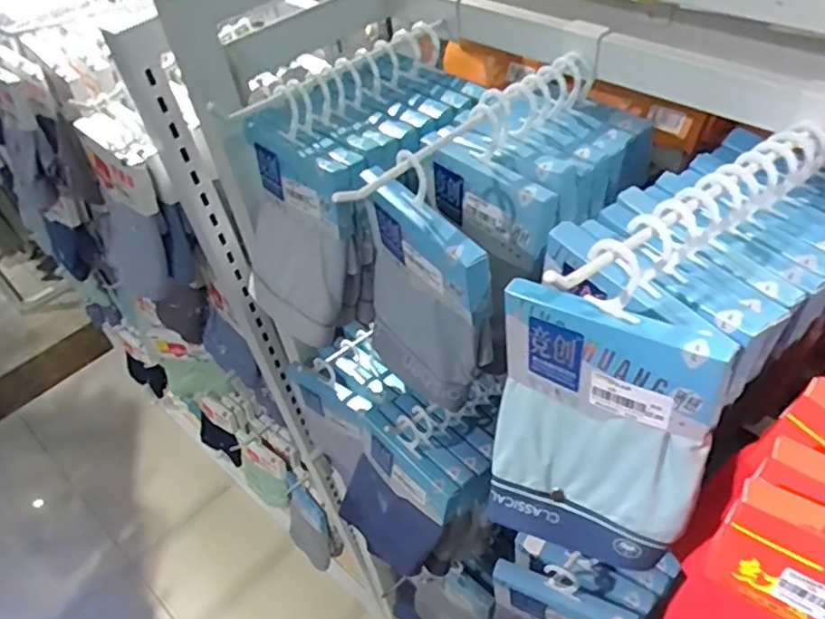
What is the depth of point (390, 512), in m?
0.66
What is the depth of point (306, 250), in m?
0.52
